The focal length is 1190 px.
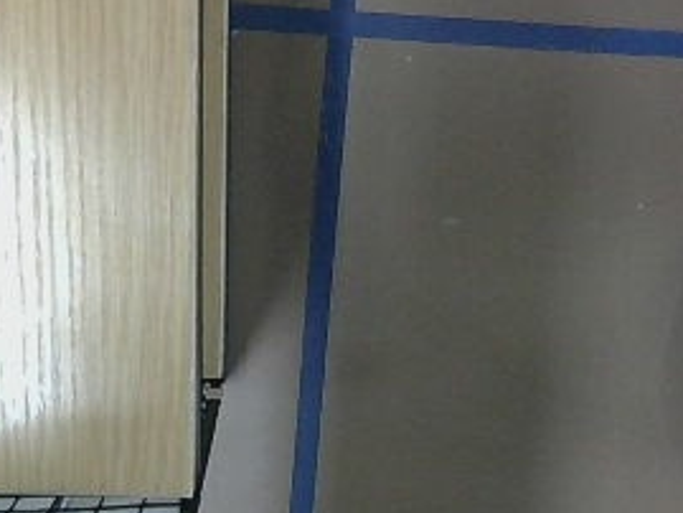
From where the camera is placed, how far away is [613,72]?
47.0 cm

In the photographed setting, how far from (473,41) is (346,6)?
51 millimetres

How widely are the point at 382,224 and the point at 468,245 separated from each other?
0.036m

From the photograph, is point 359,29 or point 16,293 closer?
point 16,293

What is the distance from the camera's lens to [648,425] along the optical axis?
1.624ft

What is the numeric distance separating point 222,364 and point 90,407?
0.056 meters

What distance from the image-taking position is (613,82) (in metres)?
0.470

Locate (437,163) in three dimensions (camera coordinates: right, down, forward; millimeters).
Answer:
(38, -36, 472)

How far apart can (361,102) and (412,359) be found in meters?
0.106

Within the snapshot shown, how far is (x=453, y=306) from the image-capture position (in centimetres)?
48.2

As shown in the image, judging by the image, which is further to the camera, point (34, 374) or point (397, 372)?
point (397, 372)

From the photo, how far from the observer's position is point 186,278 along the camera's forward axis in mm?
445

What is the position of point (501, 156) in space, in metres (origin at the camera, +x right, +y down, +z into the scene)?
(0.062, -0.039, 0.473)

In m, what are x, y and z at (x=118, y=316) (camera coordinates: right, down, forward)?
(-0.083, 0.022, 0.440)

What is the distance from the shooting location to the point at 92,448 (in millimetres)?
444

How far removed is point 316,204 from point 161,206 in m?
0.065

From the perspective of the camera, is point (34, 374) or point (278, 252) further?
point (278, 252)

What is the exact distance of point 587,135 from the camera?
1.552ft

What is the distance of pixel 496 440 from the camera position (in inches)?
19.42

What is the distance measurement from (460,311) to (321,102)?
0.331 ft

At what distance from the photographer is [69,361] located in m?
0.437
